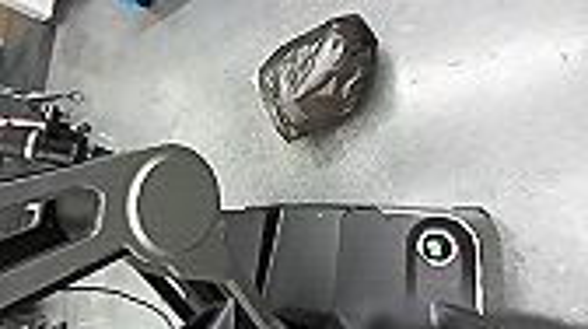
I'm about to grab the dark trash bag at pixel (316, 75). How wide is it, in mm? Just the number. 308
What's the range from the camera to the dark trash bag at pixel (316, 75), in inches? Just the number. 31.7
